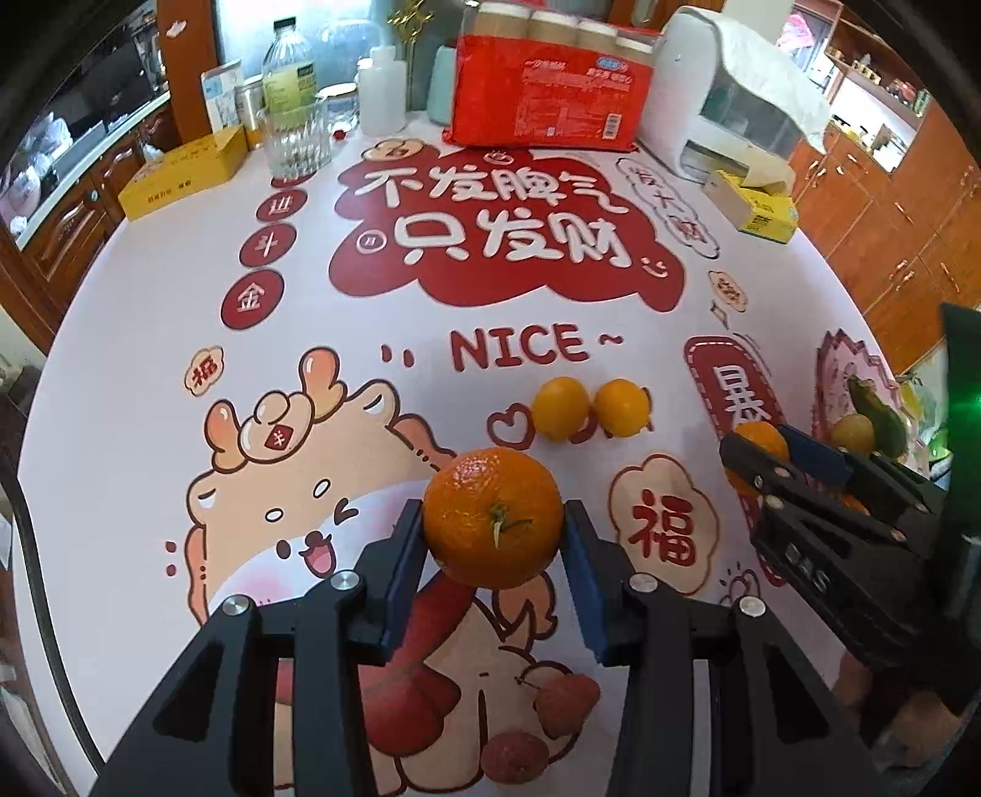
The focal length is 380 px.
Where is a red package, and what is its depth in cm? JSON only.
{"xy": [526, 92], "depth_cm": 30.9}
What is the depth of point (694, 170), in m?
0.41
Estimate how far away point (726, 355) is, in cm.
27.3
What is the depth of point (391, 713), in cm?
14.0
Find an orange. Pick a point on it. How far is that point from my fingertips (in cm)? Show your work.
Where the fingertips would meet: at (487, 514), depth ≈ 13.1 cm
Orange: at (492, 507), depth ≈ 9.8 cm
Ahead = object depth - fingertip depth = 9.8 - 13.1 = -3.3 cm
Right of the fingertips ≈ 0.1 cm
Down from the fingertips ≈ -1.0 cm
Straight-line distance = √(ahead² + right² + down²) = √((-3.3)² + 0.1² + (-1.0)²) = 3.4 cm
